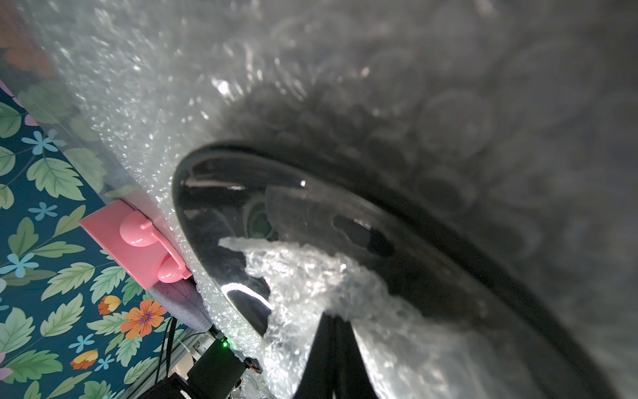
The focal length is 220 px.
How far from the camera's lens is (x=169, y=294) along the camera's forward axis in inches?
11.56

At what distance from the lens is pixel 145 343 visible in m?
0.581

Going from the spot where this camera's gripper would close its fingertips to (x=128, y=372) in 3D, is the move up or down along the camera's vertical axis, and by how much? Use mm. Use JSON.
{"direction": "down", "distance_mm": 370}

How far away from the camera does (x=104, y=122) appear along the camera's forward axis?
123 mm

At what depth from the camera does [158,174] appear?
4.77 inches

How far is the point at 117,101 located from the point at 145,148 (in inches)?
0.83

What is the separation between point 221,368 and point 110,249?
0.216 metres

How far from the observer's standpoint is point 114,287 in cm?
47.9

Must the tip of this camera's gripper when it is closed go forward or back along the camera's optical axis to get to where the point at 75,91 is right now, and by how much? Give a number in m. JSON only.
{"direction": "forward", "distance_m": 0.026}

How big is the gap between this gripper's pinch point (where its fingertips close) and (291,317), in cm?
2.1

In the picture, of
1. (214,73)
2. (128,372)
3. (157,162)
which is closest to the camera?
(214,73)

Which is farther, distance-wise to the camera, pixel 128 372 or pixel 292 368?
pixel 128 372

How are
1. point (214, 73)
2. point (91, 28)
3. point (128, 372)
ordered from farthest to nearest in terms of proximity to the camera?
point (128, 372) > point (91, 28) > point (214, 73)

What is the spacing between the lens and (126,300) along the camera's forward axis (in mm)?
507

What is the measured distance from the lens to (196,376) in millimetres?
312

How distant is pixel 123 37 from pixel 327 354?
11.5 cm

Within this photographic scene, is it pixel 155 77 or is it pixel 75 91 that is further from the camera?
pixel 75 91

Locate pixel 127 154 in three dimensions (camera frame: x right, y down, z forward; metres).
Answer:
(-0.113, -0.023, 0.129)

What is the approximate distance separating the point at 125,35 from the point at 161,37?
2.0 centimetres

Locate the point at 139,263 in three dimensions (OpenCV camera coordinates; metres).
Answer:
(-0.208, 0.070, 0.252)

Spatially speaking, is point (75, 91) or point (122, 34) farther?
point (75, 91)

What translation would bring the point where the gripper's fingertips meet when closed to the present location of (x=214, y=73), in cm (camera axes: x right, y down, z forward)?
(-3.0, -8.2, -3.5)

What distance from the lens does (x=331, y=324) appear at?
0.083 m

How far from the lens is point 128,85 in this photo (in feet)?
0.288

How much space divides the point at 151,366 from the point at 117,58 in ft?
2.718

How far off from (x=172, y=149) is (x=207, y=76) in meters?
0.049

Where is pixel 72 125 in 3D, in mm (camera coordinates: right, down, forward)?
(-181, -48, 162)
